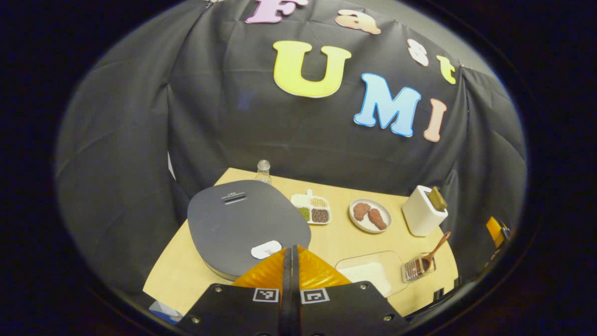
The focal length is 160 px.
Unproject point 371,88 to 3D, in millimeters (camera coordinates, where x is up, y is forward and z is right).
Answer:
(459, 658, 374)

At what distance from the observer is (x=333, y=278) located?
0.268ft

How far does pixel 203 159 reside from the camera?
82.4cm

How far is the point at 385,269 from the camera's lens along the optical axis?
394 mm

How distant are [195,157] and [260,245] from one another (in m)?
0.810

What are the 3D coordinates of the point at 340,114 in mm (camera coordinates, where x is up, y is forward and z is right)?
(301, 732, 212)

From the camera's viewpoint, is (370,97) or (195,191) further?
(195,191)

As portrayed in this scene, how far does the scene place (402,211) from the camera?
28.81 inches

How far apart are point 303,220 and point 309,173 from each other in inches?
22.55

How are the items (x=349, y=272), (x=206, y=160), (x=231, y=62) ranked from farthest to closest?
1. (x=206, y=160)
2. (x=231, y=62)
3. (x=349, y=272)

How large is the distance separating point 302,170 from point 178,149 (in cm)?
78.1

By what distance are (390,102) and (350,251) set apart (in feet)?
2.713

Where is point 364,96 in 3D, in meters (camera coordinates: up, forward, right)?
(0.411, 0.678, 0.336)

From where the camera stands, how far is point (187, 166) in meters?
0.836

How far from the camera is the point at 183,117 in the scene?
679 millimetres

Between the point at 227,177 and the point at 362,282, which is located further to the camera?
the point at 227,177

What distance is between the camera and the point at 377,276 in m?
0.371

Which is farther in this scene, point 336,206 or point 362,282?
point 336,206

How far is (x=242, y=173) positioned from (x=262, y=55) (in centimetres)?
74.1

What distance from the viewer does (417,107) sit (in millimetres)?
680

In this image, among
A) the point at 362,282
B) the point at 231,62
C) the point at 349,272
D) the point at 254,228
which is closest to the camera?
the point at 362,282

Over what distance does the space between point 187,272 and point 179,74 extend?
3.410 feet

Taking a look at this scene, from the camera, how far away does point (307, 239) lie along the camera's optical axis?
0.943ft
